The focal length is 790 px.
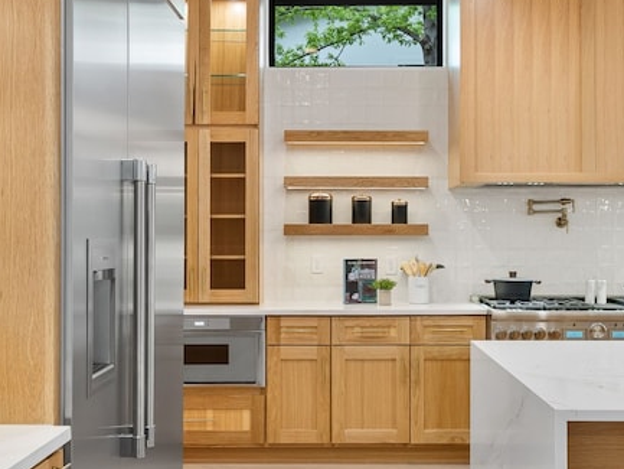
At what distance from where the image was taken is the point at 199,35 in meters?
4.68

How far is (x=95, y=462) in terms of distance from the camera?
1.89 meters

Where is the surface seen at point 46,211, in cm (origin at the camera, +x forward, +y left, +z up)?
(171, 56, 5)

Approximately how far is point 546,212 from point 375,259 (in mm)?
1123

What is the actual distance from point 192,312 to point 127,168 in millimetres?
2440

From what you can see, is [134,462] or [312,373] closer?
[134,462]

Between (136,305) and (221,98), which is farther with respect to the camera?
(221,98)

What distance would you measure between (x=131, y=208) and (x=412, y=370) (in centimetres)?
264

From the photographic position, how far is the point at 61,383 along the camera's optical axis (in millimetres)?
1722

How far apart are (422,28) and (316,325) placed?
2.12 meters

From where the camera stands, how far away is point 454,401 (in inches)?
173

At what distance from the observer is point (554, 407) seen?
1.69m

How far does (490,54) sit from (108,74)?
3.00 m

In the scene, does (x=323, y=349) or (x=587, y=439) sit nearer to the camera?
(x=587, y=439)

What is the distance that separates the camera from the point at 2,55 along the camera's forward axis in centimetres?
172

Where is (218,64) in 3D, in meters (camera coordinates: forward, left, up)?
(4.74, 0.55, 1.01)

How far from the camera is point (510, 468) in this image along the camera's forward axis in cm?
216

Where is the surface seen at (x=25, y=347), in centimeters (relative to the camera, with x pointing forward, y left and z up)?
(170, 60, -24)

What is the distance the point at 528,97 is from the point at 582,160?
477 mm

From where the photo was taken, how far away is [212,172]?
4738mm

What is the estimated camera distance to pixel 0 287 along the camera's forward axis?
67.4 inches
